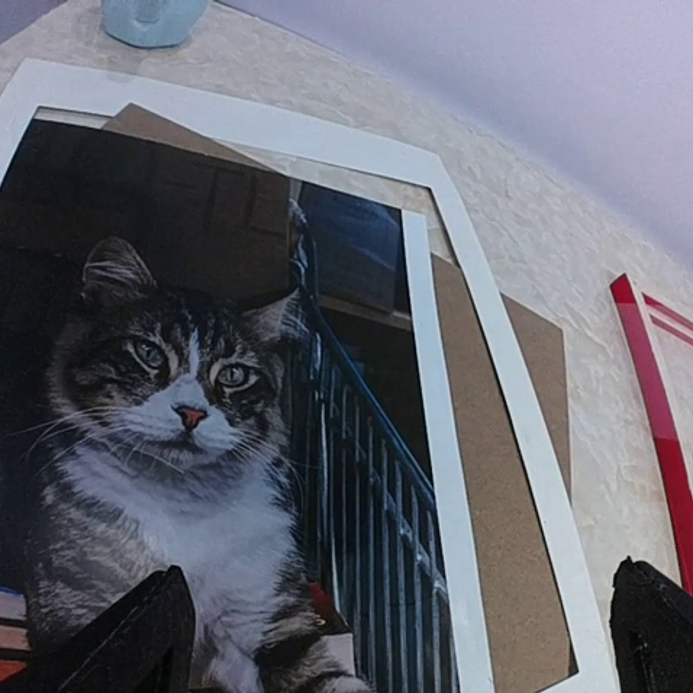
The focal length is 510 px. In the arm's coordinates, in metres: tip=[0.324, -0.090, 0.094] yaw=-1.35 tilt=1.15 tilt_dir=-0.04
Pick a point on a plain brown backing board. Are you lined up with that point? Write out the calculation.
Plain brown backing board: pixel (528, 634)
Spot straight below the gripper: (276, 627)
Gap right in the picture ≈ 0.113 m
Gap up in the picture ≈ -0.001 m
Picture right, in the arm's axes = (cos(yaw), sin(yaw)) = (cos(-1.35), sin(-1.35)) = (0.219, -0.976)
Picture up, in the arm's axes = (-sin(yaw), cos(yaw)) = (0.976, 0.219)
Move = gap right × picture right + gap up × picture up = 0.113 × (0.219, -0.976) + (-0.001) × (0.976, 0.219) = (0.024, -0.111) m
Goal = tip + move = (0.324, -0.090) + (0.024, -0.111) = (0.348, -0.201) m
Length of the move = √(0.024² + (-0.111)²) = 0.114 m
Lined up (within 0.02 m)? 0.114 ≥ 0.02, so no
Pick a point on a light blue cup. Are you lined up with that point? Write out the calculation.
Light blue cup: pixel (138, 22)
Spot straight below the gripper: (276, 627)
Gap right in the picture ≈ -0.151 m
Gap up in the picture ≈ 0.305 m
Picture right, in the arm's axes = (cos(yaw), sin(yaw)) = (cos(-1.35), sin(-1.35)) = (0.219, -0.976)
Picture up, in the arm's axes = (-sin(yaw), cos(yaw)) = (0.976, 0.219)
Move = gap right × picture right + gap up × picture up = -0.151 × (0.219, -0.976) + 0.305 × (0.976, 0.219) = (0.265, 0.214) m
Goal = tip + move = (0.324, -0.090) + (0.265, 0.214) = (0.589, 0.124) m
Length of the move = √(0.265² + 0.214²) = 0.341 m
Lined up (within 0.02 m)? 0.341 ≥ 0.02, so no
